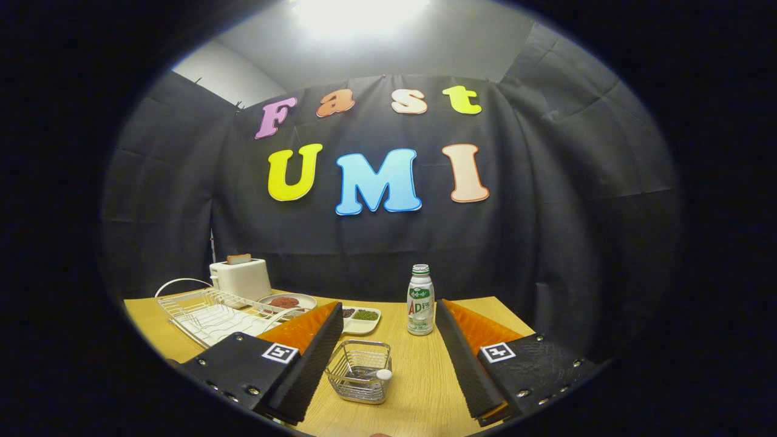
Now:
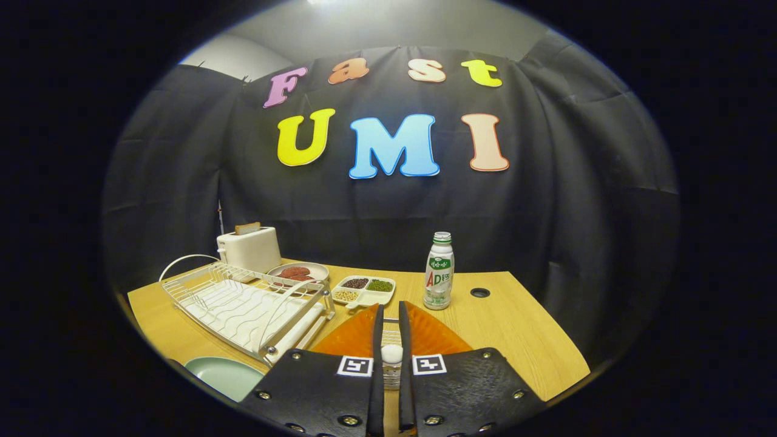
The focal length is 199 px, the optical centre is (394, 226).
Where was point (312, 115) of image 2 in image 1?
[300, 150]
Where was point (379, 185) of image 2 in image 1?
[364, 221]
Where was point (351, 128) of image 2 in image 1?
[338, 165]
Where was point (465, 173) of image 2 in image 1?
[447, 206]
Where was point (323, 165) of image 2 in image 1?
[311, 201]
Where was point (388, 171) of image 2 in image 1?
[373, 207]
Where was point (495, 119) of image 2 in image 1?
[474, 148]
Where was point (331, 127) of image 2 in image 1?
[319, 163]
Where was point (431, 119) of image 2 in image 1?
[412, 153]
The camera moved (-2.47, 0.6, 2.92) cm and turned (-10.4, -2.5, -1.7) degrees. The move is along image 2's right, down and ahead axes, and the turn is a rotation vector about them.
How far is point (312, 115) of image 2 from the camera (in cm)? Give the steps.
Match in image 1: (300, 150)
Lens distortion: too large to triangulate
Estimated depth: about 71.0 cm
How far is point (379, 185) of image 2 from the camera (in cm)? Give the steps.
Match in image 1: (364, 221)
Lens distortion: small
Corrected for the turn = (364, 221) rotated by (10.4, 2.5, 1.7) degrees = (373, 184)
Disparity in x = 373 - 379 = -6 px, too small to triangulate
Estimated depth: about 72.7 cm
